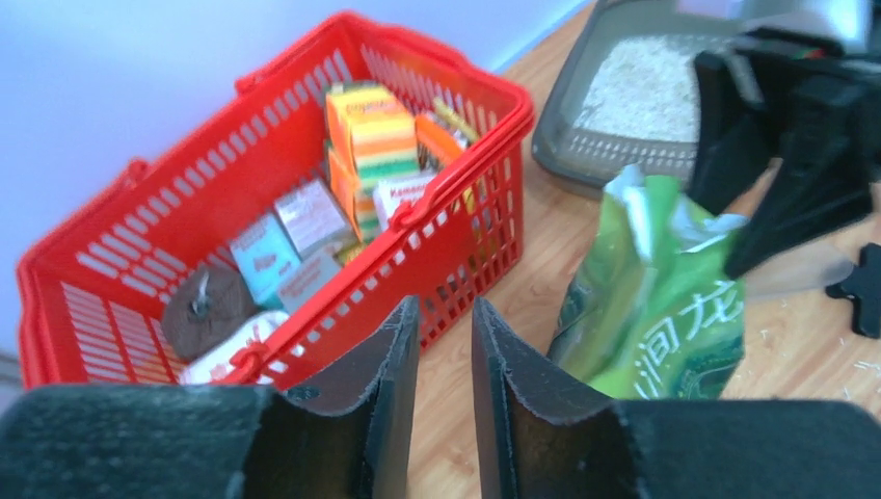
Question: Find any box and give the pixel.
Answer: (566, 146)

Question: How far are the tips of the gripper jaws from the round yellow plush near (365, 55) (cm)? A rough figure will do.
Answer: I can't answer that: there isn't a round yellow plush in the photo.

